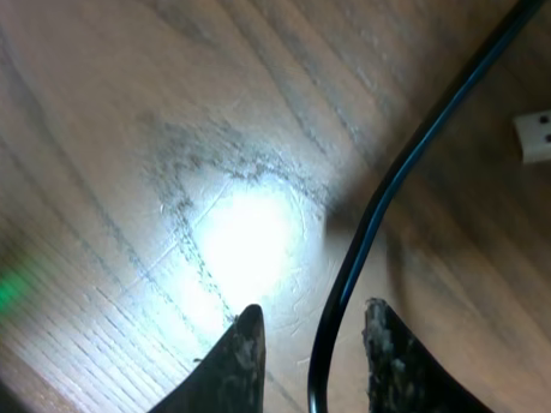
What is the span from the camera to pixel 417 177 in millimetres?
105

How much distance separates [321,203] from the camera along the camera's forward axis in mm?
116

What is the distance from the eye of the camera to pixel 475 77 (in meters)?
0.09

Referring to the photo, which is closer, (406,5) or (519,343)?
(406,5)

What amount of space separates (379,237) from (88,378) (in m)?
0.14

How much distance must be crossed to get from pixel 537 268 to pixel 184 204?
0.11 m

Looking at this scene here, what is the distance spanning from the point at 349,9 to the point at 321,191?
0.05 m

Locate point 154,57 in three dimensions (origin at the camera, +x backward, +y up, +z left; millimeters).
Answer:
(-116, 44, 35)

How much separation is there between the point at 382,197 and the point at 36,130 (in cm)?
11.7

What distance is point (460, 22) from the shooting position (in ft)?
0.29

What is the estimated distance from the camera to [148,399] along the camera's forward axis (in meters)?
0.17

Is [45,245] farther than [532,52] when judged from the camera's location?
Yes

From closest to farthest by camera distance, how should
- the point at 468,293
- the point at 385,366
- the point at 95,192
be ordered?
the point at 385,366 → the point at 468,293 → the point at 95,192

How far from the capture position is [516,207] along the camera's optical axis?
0.10 metres

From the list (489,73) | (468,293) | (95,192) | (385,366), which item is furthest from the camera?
(95,192)

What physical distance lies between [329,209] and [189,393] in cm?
6.9

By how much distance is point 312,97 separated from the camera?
0.348ft

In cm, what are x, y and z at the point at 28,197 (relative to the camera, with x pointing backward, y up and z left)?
(-14.9, 0.3, 9.0)

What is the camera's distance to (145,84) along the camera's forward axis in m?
0.12

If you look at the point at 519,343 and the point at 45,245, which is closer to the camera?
the point at 519,343

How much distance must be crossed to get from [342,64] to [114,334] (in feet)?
0.44

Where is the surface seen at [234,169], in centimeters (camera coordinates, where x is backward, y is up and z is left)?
(-12.1, 1.1, 1.2)

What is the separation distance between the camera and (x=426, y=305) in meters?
0.12
